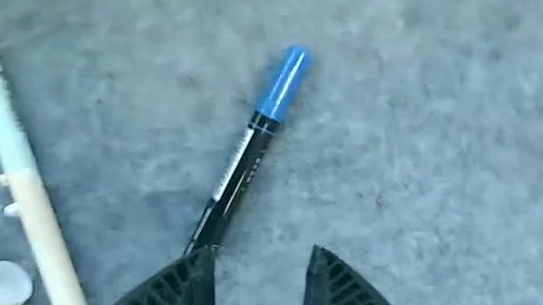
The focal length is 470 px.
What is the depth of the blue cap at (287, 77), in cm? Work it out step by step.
Physical span ≈ 2.6 cm
Opposite edges: (268, 116), (303, 47)
Span in the image = √((303 - 268)² + (116 - 47)²) = 77 px
Distance = focal length · physical span / span in the image = 470 · 2.6 / 77 = 15.9 cm
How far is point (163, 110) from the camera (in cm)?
18.4
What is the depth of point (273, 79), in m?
0.167
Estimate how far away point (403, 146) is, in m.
0.162
